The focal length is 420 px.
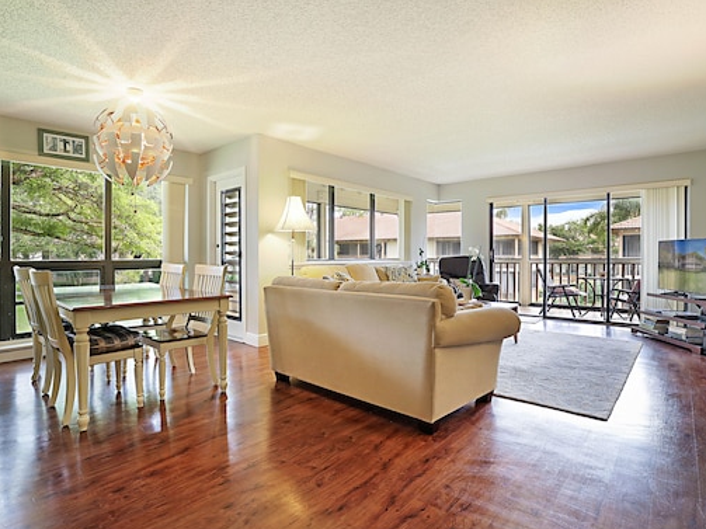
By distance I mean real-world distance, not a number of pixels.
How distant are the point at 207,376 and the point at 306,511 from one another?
2067 mm

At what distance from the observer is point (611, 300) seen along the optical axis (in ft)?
22.1

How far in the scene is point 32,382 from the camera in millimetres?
3136

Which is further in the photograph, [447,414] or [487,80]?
[487,80]

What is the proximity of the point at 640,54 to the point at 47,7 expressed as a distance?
3680 millimetres

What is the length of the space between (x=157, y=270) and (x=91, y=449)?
330 cm

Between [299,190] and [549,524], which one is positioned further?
[299,190]

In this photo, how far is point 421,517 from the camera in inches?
66.7

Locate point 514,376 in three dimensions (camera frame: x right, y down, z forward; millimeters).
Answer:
(1341, 942, 3632)

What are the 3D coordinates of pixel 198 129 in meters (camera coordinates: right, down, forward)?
(-1.69, -1.47, 4.44)

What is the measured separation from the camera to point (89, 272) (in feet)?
14.9

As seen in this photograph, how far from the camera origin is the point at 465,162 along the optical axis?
6.27 metres

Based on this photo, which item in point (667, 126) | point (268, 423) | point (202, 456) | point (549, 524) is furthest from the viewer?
point (667, 126)

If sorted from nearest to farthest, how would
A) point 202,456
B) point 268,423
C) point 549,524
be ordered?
point 549,524, point 202,456, point 268,423

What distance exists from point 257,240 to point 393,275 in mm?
2107

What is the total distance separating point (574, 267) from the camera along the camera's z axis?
7199 mm

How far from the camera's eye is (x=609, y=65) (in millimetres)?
3118

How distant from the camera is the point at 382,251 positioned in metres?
6.89

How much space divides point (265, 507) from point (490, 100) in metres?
3.57

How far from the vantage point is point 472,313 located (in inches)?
103

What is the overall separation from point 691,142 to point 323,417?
5563 mm

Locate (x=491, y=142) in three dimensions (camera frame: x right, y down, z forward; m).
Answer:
(1.67, -1.48, 5.21)

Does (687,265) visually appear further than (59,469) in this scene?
Yes
